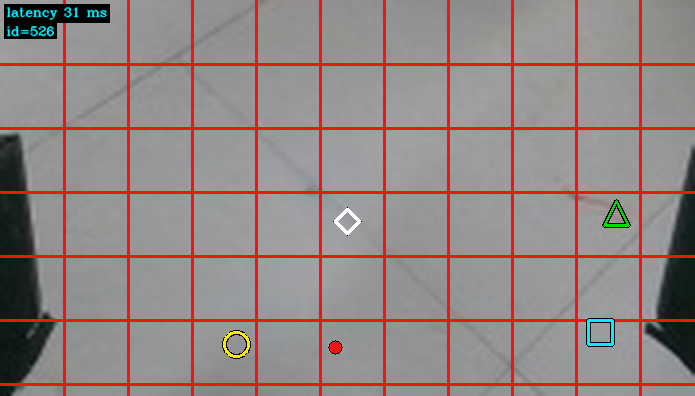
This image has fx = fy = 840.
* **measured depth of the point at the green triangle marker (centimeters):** 17.1
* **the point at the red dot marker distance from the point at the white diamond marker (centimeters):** 2.6
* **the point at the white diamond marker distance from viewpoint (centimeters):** 16.1
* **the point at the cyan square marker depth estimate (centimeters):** 15.6
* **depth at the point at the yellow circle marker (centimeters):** 14.3
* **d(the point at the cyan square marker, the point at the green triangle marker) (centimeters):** 2.8
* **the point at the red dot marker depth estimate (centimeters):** 14.6
